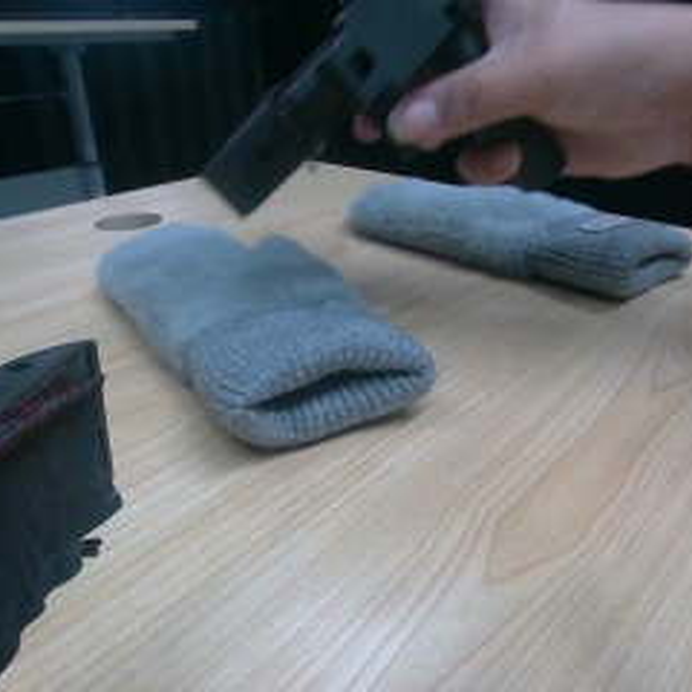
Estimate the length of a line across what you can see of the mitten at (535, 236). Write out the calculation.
Actual size ≈ 21.1 cm
Endpoints: (354, 203), (685, 265)
Apparent size = √((685 - 354)² + (265 - 203)²) = 337 px
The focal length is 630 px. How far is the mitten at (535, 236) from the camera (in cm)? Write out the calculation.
Depth = focal length × actual size / apparent size = 630 × 21.1 / 337 = 39.4 cm
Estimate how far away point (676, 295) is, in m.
0.341
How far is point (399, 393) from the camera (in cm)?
22.8
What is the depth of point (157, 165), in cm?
158.8
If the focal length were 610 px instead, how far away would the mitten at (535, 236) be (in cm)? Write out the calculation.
Depth = focal length × actual size / apparent size = 610 × 21.1 / 337 = 38.2 cm
